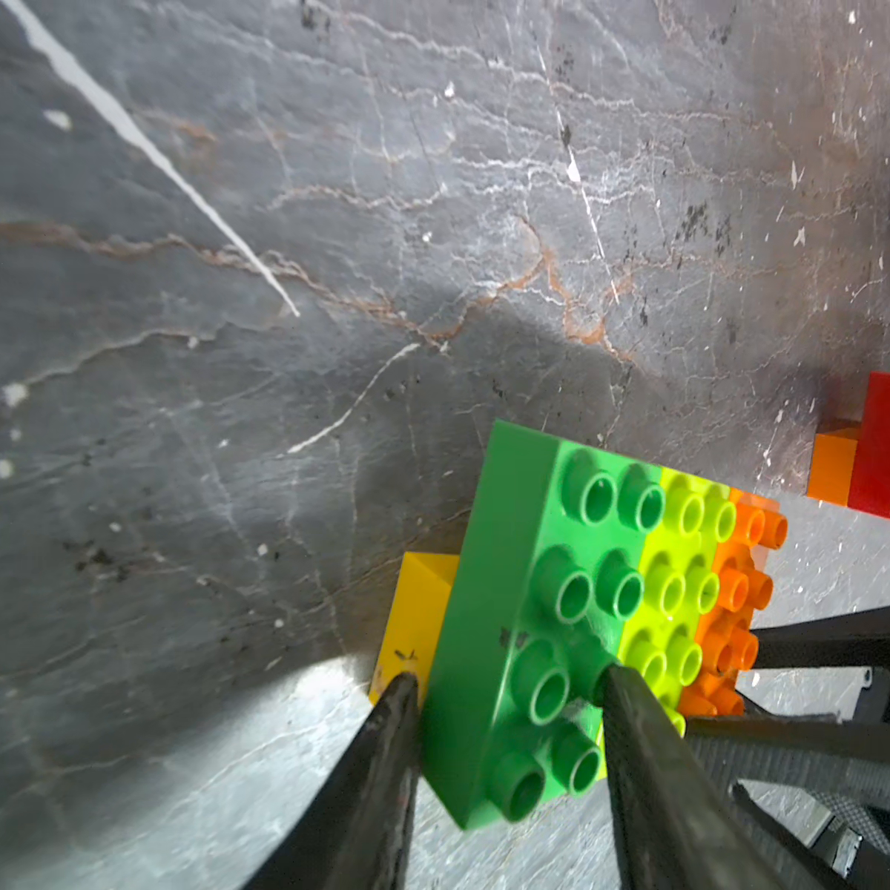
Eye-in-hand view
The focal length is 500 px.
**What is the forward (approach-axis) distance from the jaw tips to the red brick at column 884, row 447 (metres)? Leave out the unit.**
0.141

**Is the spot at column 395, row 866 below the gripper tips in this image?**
yes

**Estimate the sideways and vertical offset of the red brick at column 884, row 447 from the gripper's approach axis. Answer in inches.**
right: 6.8; down: 1.0

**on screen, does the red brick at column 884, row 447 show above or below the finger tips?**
above

